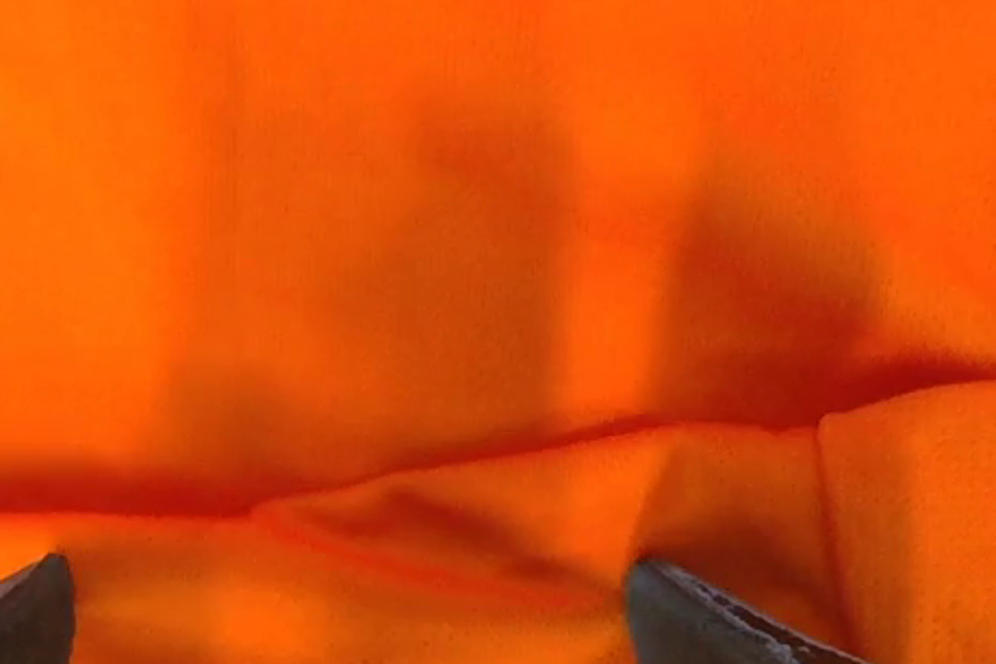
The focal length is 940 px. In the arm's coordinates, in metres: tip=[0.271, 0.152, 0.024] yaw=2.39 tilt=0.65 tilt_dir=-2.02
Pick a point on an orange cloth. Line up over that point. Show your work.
Orange cloth: pixel (341, 274)
Going straight down, the gripper lands at: (353, 584)
Error right in the picture ≈ -0.003 m
Error up in the picture ≈ 0.048 m
Picture right, in the arm's axes = (cos(yaw), sin(yaw)) = (cos(2.39), sin(2.39)) = (-0.731, 0.683)
Picture up, in the arm's axes = (-sin(yaw), cos(yaw)) = (-0.683, -0.731)
Move = error right * picture right + error up * picture up = -0.003 * (-0.731, 0.683) + 0.048 * (-0.683, -0.731) = (-0.031, -0.037) m
Target = tip + move = (0.271, 0.152) + (-0.031, -0.037) = (0.240, 0.115) m
Distance to move = sqrt((-0.031)^2 + (-0.037)^2) = 0.048 m
Lined up already (within 0.02 m)? 0.048 >= 0.02, so no
